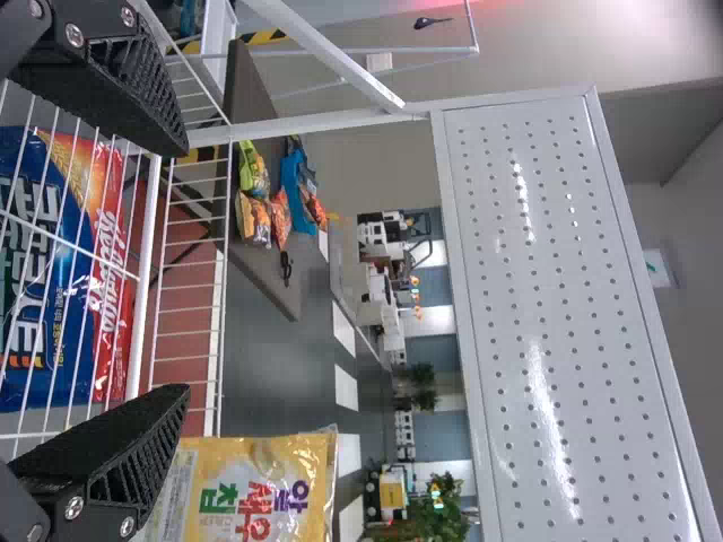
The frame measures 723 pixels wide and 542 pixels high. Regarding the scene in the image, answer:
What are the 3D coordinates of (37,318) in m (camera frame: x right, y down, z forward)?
(-0.302, 0.047, 0.405)

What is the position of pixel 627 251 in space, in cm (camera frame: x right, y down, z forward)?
(26.2, -1.7, 44.4)

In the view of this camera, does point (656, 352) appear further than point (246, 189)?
No

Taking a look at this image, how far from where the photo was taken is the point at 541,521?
378 millimetres

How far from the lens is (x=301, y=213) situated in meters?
1.75

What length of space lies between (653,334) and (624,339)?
0.093ft

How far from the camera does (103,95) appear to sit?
0.359ft

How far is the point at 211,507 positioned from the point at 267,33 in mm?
2346

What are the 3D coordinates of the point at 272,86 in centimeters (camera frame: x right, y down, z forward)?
(-42.2, -82.2, 199.6)

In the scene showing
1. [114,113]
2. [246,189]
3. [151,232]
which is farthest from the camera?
[246,189]

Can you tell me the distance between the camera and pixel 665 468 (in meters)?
0.38

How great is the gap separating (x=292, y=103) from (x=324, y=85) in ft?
0.59

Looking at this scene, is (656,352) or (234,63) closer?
(656,352)

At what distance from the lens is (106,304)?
1.502ft

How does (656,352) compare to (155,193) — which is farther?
(155,193)

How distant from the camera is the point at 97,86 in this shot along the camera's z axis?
0.346 feet

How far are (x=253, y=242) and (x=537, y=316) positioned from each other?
39.60 inches

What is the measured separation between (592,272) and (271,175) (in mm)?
1320

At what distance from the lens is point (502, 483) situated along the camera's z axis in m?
0.39

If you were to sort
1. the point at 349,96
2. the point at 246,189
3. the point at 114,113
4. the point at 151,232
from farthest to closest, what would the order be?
the point at 349,96 → the point at 246,189 → the point at 151,232 → the point at 114,113

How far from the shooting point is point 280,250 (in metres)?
1.63

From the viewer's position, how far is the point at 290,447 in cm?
39.5

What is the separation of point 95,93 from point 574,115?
0.51 meters
